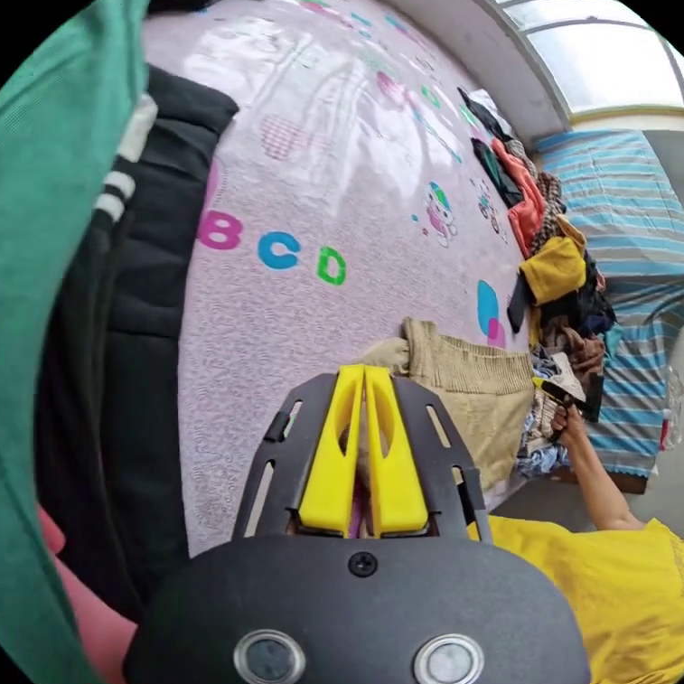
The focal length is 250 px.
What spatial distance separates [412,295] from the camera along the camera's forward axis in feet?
1.17

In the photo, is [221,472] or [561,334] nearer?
[221,472]

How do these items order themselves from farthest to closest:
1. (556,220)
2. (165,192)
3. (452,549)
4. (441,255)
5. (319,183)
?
1. (556,220)
2. (441,255)
3. (319,183)
4. (165,192)
5. (452,549)

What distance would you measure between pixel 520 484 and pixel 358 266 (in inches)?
38.14

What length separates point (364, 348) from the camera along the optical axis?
0.972 ft

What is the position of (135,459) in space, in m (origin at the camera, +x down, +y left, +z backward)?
(0.083, 0.161, -0.143)

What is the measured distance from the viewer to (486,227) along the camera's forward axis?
571 millimetres

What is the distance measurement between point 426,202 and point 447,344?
255 millimetres

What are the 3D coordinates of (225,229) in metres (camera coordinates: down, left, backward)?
(-0.107, 0.109, -0.215)

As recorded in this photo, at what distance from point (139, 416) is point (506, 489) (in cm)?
89.2

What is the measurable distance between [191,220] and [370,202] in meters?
0.23

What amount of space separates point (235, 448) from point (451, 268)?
43.7 cm

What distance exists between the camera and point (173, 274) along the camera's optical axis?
172mm

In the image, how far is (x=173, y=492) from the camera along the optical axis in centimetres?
16.1

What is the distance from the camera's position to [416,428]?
84 mm

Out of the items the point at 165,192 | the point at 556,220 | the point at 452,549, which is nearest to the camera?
the point at 452,549

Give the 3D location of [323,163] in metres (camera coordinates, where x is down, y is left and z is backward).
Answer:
(-0.225, 0.026, -0.280)

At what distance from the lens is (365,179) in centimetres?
31.9

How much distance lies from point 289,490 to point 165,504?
183 mm

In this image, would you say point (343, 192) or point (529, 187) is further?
point (529, 187)

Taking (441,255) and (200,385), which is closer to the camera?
(200,385)

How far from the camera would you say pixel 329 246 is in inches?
10.56

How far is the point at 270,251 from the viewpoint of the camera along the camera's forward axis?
23.4 centimetres
